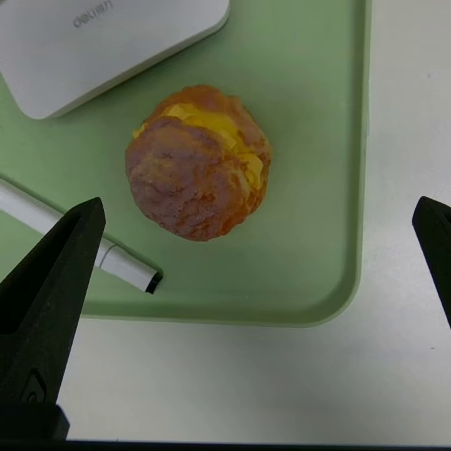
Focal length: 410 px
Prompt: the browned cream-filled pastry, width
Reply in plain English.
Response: The width across the browned cream-filled pastry works out to 7.1 cm.

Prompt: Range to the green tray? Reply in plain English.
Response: Seen from the camera, the green tray lies at a depth of 25.0 cm.

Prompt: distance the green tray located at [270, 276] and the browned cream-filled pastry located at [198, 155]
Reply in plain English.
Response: From the green tray located at [270, 276] to the browned cream-filled pastry located at [198, 155] it is 9.9 cm.

